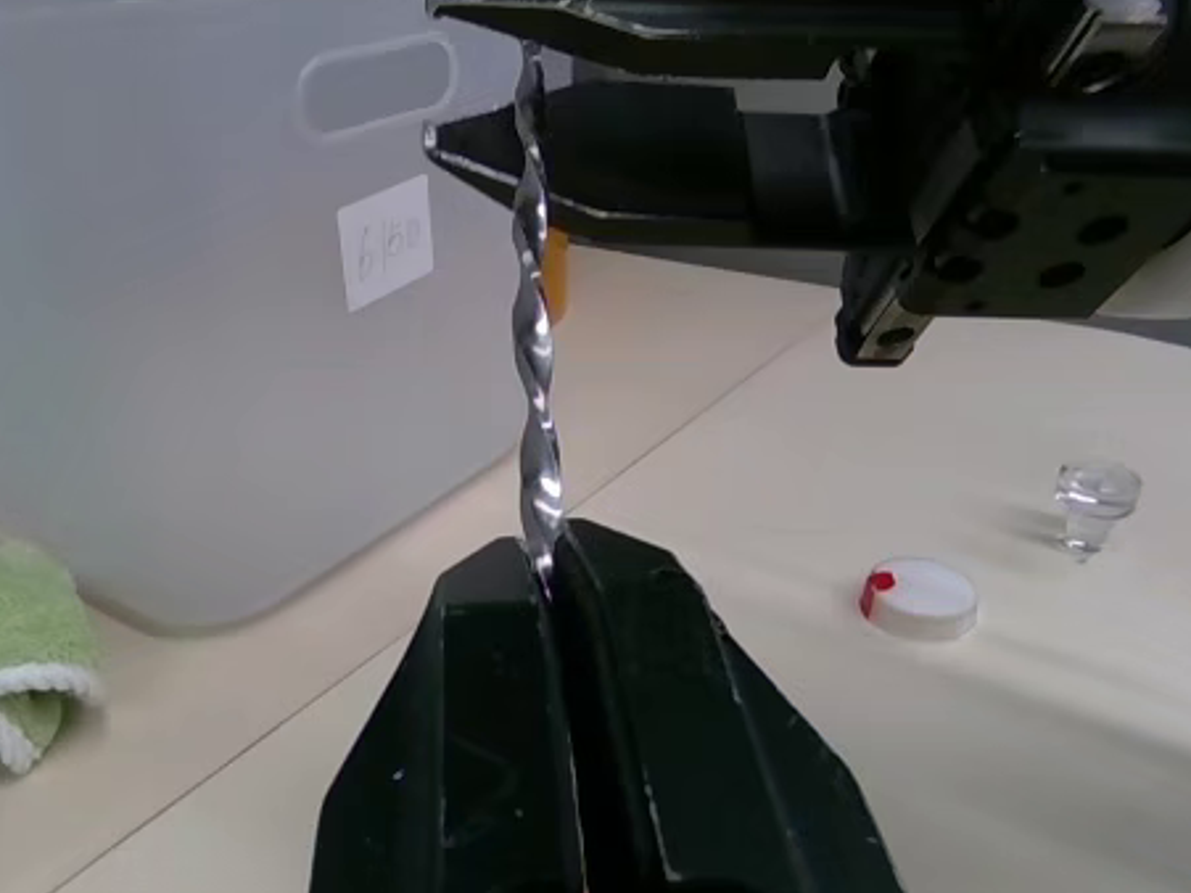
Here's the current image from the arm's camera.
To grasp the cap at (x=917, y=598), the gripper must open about 3.9 centimetres.
